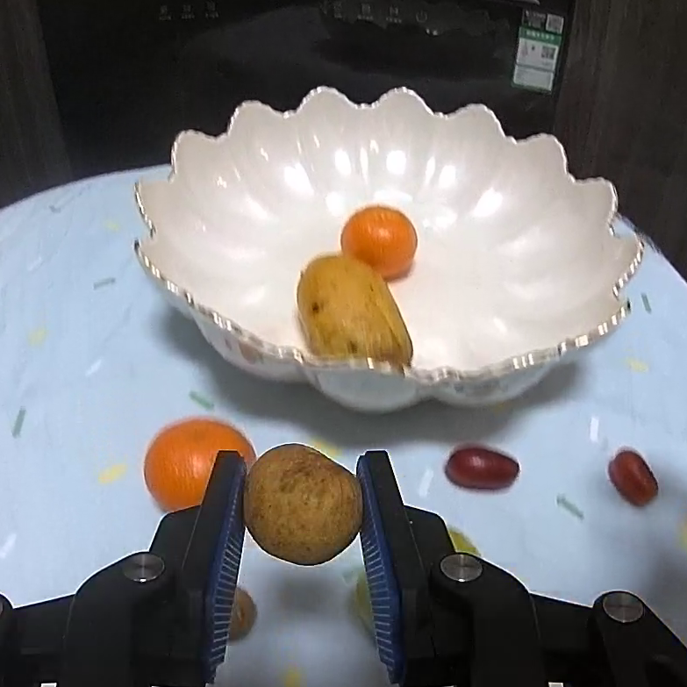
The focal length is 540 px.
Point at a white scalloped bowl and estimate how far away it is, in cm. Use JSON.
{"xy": [527, 225], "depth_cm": 33.9}
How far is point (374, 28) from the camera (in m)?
0.473
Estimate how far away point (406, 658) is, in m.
0.061
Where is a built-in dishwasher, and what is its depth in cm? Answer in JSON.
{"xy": [308, 24], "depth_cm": 48.3}
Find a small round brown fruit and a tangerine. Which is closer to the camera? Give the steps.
Small round brown fruit: at (304, 504), depth ≈ 10.1 cm
Tangerine: at (378, 240), depth ≈ 30.3 cm
Compare the depths: 10.1 < 30.3
Closer: small round brown fruit
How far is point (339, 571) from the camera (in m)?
0.204
